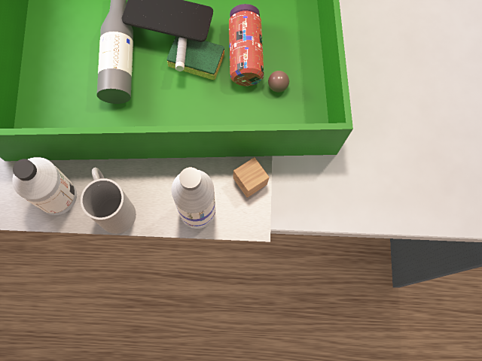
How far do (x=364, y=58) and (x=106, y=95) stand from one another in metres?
0.499

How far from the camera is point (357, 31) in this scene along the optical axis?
98.0 centimetres

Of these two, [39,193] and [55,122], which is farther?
[55,122]

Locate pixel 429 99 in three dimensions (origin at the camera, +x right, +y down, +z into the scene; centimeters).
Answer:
(36.3, -15.6, 94.0)

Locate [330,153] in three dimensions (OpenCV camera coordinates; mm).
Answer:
(162, -50, 889)

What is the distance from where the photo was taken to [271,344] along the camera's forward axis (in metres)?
1.571

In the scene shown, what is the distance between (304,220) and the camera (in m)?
0.861

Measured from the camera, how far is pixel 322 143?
840 mm

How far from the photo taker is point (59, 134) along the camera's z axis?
30.18 inches

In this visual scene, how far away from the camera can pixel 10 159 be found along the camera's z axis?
2.851 ft

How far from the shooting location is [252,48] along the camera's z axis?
887mm

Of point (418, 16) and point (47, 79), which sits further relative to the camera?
point (418, 16)

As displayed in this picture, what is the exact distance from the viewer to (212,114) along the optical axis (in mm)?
912

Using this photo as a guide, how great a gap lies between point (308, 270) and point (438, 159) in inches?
32.61

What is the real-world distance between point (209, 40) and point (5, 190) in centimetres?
46.9

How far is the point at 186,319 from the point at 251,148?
912mm

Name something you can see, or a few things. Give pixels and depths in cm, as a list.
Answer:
- bottle (194, 198): 70.2 cm

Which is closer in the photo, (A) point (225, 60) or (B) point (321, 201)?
(B) point (321, 201)
